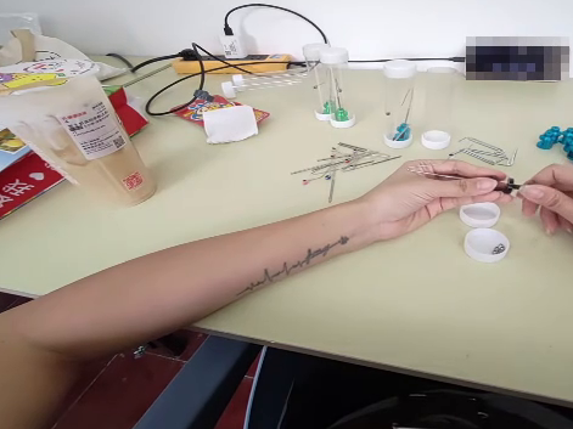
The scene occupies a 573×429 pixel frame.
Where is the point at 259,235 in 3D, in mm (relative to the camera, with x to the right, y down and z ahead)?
(-17, 19, 305)

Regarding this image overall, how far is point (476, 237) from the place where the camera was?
305 millimetres

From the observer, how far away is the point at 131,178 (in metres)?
0.41

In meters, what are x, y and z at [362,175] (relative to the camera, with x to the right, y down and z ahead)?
(0.082, -0.055, 0.414)

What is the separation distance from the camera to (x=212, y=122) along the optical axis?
54.1 cm

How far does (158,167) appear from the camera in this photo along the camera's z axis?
491 millimetres

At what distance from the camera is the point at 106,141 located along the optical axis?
1.196 ft

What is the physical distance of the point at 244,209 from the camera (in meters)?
0.41

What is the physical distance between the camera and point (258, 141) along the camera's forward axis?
1.618 feet

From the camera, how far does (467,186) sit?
0.29 meters

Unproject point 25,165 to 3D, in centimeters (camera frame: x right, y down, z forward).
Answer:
(-28.1, -7.8, 49.3)

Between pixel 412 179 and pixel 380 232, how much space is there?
0.205 feet

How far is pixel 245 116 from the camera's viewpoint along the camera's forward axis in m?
0.54
